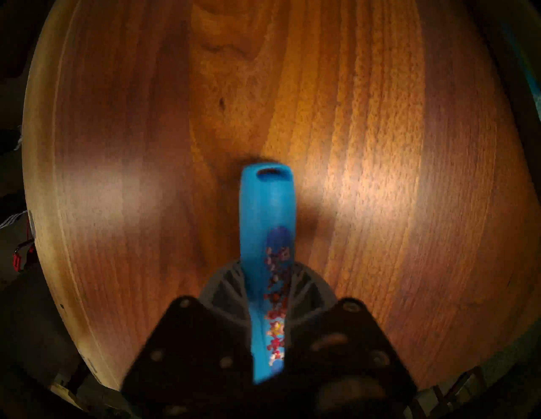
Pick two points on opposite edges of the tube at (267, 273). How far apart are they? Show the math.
Real size ≈ 2.3 cm
Edge pixels: (243, 273), (290, 273)
Size in the image = 290 - 243 = 47 px
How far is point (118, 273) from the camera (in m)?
0.123
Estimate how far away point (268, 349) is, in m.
0.102
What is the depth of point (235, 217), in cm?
11.4
